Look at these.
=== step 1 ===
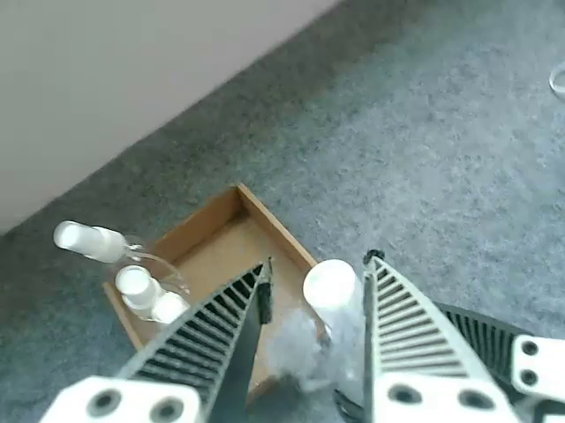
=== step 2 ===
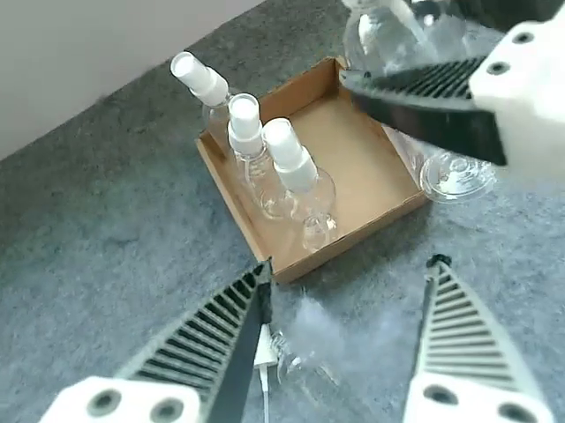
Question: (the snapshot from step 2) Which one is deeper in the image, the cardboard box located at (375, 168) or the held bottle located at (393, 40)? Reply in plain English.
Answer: Of the pair the held bottle located at (393, 40) and the cardboard box located at (375, 168), the one farther out is the cardboard box.

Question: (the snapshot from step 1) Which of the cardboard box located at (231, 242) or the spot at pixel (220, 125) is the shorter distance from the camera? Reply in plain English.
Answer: Looking at the cardboard box located at (231, 242) and the spot at pixel (220, 125), the camera sits closer to the cardboard box located at (231, 242).

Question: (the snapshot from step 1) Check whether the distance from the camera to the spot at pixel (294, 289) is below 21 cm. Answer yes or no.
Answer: No

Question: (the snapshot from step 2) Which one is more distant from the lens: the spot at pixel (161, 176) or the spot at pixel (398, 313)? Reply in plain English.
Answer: Of the pair the spot at pixel (161, 176) and the spot at pixel (398, 313), the one farther out is the spot at pixel (161, 176).

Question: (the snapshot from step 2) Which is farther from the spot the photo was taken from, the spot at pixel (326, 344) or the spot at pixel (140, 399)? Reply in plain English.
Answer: Of the two, the spot at pixel (326, 344) and the spot at pixel (140, 399), the farther is the spot at pixel (326, 344).

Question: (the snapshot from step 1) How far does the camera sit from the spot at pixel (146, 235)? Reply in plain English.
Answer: The spot at pixel (146, 235) has a depth from the camera of 41.3 cm.

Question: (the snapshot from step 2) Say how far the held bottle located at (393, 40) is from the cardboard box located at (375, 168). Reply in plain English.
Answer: The direct distance between the held bottle located at (393, 40) and the cardboard box located at (375, 168) works out to 22.4 cm.

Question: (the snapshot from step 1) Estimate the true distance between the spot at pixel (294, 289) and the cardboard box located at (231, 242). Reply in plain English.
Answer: A string stretched from the spot at pixel (294, 289) to the cardboard box located at (231, 242) would measure 7.9 cm.

